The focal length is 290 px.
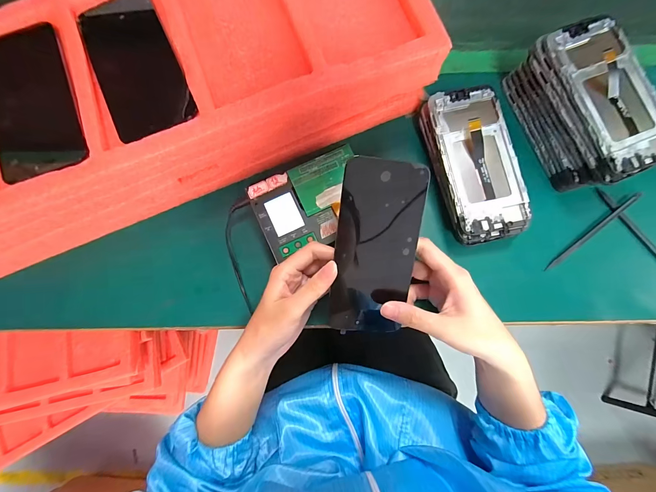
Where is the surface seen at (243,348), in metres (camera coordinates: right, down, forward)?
(-0.079, 0.096, 0.270)

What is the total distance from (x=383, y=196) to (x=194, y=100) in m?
0.187

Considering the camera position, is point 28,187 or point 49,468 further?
point 49,468

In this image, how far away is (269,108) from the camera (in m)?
0.250

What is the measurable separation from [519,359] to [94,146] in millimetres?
426

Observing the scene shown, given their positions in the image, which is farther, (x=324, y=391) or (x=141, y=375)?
(x=141, y=375)

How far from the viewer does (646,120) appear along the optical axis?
0.285 m

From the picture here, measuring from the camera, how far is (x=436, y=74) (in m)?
0.308

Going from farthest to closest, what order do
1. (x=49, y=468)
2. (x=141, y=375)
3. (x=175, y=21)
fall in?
(x=49, y=468), (x=141, y=375), (x=175, y=21)

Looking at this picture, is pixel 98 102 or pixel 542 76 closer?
pixel 98 102

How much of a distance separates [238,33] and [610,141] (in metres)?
0.372

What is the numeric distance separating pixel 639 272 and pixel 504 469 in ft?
0.884

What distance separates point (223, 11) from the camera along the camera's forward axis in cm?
27.8

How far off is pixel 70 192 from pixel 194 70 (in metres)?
0.152

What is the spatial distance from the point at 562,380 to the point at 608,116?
1228 mm

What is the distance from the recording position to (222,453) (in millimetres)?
294

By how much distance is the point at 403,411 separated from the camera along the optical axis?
36.5 cm

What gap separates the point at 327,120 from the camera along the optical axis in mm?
306

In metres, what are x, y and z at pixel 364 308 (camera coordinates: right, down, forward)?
(0.035, 0.061, 0.279)

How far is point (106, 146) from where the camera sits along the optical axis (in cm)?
25.3

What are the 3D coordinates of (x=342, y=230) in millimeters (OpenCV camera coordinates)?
(13, -13, 253)

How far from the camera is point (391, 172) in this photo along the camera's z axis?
247 millimetres

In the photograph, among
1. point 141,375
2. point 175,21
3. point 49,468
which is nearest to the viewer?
point 175,21
